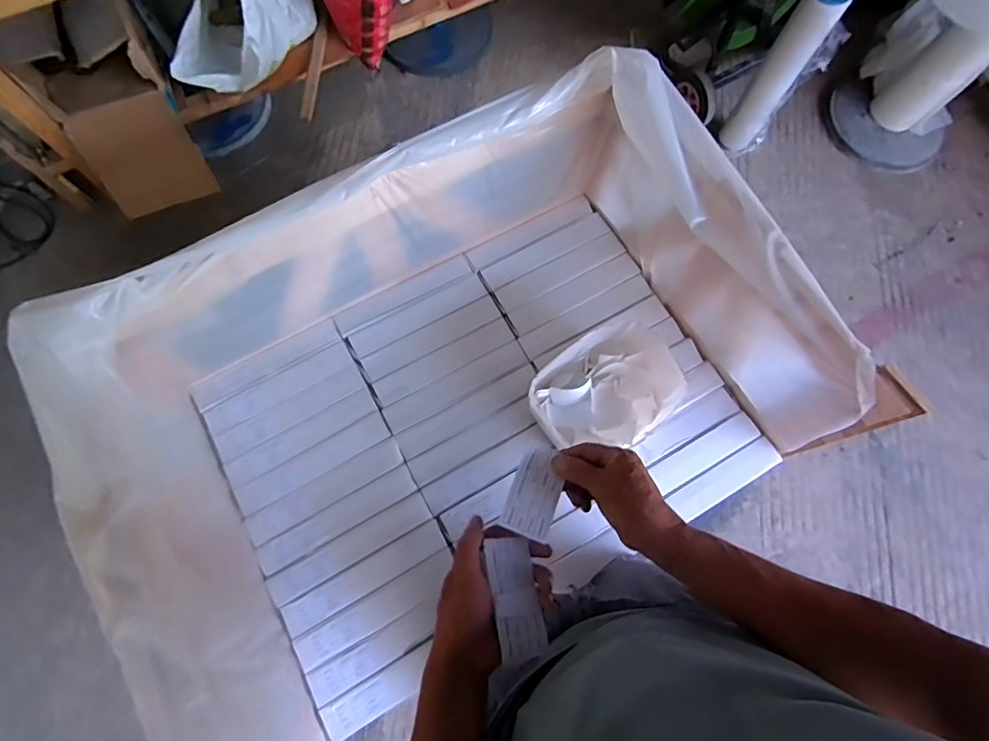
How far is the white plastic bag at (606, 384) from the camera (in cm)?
91.1
